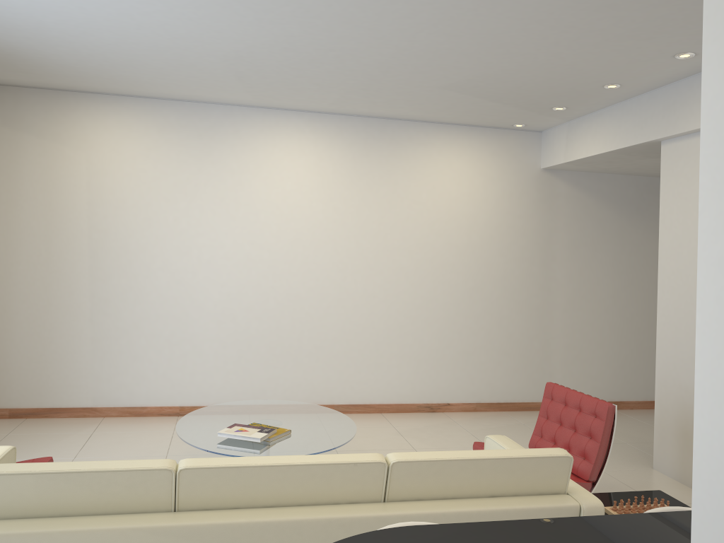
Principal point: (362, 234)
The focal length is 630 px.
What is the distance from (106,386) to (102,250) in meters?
1.34

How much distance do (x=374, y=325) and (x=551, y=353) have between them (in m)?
2.11

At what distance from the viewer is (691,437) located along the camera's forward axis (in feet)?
15.8

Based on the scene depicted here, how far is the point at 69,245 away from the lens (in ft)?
20.1

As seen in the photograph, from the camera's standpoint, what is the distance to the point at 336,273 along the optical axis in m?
6.67

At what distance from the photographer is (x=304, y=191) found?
6613 mm

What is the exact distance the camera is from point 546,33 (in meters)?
4.11

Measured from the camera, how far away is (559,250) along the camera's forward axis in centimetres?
722

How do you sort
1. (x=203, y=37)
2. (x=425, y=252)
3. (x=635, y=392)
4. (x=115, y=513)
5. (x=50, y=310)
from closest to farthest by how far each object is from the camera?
1. (x=115, y=513)
2. (x=203, y=37)
3. (x=50, y=310)
4. (x=425, y=252)
5. (x=635, y=392)

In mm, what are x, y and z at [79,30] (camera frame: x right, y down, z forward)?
(-1986, -1438, 4402)

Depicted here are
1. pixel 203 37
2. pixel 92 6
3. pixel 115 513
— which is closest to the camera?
pixel 115 513

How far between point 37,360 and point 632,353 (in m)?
6.47

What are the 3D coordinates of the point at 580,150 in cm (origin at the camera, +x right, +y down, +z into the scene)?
(223, -86, 640)

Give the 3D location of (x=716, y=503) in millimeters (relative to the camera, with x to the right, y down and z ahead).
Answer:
(226, 171, 399)

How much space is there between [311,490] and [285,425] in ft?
7.75

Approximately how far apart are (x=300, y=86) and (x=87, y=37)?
1.83 meters

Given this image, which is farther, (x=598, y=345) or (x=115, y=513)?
(x=598, y=345)

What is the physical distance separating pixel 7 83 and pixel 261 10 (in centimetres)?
344

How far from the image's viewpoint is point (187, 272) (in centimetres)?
635

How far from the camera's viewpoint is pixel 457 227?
274 inches

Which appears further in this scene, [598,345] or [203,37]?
[598,345]

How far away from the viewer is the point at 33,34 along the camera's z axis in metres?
4.55

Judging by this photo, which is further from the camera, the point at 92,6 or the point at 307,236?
the point at 307,236
